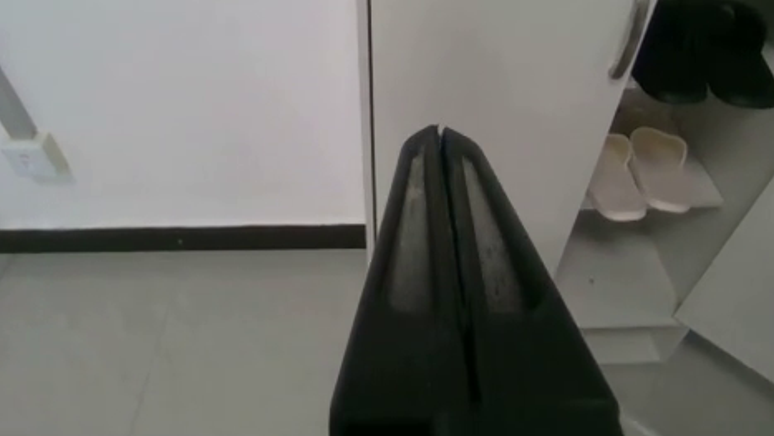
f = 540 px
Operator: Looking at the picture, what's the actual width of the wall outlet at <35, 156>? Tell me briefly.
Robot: About 8.6 centimeters.
